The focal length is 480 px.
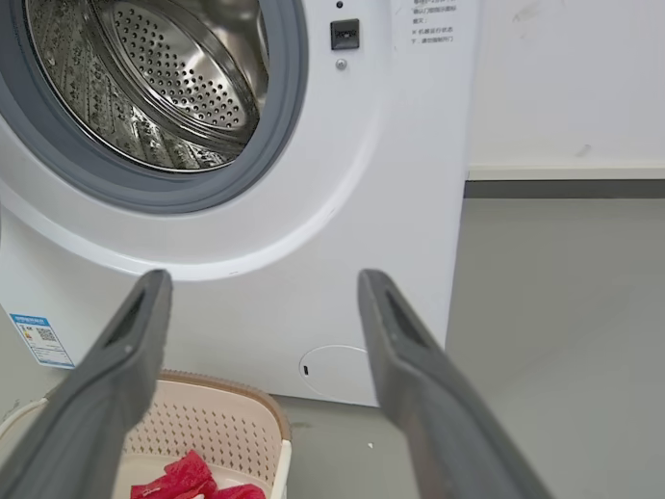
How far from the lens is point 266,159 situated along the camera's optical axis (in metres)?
0.46

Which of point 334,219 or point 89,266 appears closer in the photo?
point 334,219

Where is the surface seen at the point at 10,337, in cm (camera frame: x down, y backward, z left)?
(16.7, -81.2, 60.6)

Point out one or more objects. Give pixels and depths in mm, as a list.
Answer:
- blue sticker (40, 339): 665 mm

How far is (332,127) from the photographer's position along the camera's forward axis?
435 millimetres

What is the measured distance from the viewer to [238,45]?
0.77 metres

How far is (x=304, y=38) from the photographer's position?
0.40 metres

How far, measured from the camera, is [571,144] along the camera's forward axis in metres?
1.01

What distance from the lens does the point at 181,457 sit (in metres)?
0.58

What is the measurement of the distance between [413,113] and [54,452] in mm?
380

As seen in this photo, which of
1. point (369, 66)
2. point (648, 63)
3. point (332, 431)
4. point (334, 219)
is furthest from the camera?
point (648, 63)

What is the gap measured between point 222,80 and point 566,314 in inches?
26.71

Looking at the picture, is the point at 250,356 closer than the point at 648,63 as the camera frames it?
Yes

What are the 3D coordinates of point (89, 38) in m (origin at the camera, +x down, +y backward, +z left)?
(-0.361, -0.761, 0.412)

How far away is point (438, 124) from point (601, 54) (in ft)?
2.25

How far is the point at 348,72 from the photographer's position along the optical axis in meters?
0.41

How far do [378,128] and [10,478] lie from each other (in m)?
0.39

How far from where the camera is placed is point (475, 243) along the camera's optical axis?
0.98 metres
